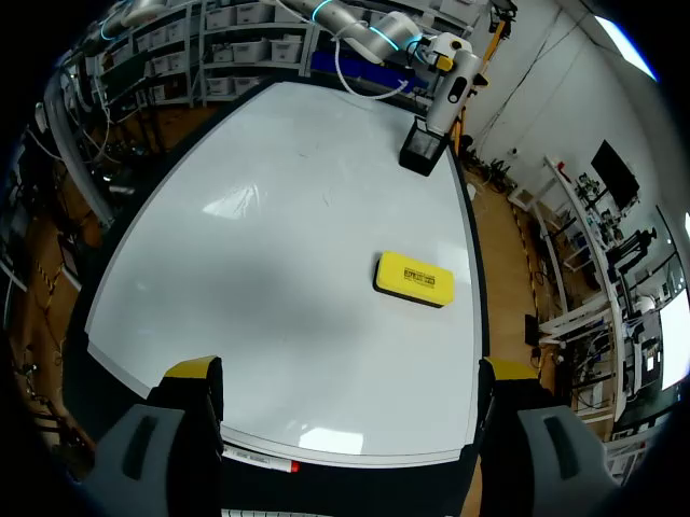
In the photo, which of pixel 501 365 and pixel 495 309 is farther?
pixel 495 309

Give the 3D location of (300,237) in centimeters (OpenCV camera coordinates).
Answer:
(-6.8, -3.5, 30.2)

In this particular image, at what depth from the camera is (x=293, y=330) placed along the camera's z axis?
0.243 m

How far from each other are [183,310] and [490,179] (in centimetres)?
288.3

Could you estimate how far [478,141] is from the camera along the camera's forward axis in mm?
2093

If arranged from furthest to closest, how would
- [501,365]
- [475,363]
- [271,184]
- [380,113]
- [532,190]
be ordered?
[532,190] > [380,113] > [271,184] > [475,363] > [501,365]

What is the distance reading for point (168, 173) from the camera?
0.300 metres

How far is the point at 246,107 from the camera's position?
45.1 centimetres

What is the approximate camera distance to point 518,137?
183.9cm

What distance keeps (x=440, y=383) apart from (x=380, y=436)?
10.3 cm

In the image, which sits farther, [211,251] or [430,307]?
[430,307]

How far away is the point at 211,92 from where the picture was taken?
158.0cm

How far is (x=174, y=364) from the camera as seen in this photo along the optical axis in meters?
0.183

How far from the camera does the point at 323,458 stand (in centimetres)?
17.7

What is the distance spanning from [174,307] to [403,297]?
0.976ft

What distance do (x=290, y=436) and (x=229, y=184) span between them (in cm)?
36.7

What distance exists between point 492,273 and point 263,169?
5.491 feet

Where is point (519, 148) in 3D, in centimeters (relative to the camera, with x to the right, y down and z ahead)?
(207.0, -142.0, 194.7)

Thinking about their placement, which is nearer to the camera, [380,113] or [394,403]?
[394,403]

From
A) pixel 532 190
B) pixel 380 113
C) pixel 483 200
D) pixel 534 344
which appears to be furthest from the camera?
pixel 532 190

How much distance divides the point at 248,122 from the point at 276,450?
0.604 metres

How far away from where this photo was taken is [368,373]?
0.238 m

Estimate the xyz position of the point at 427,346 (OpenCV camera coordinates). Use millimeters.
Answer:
(99, 107, 269)
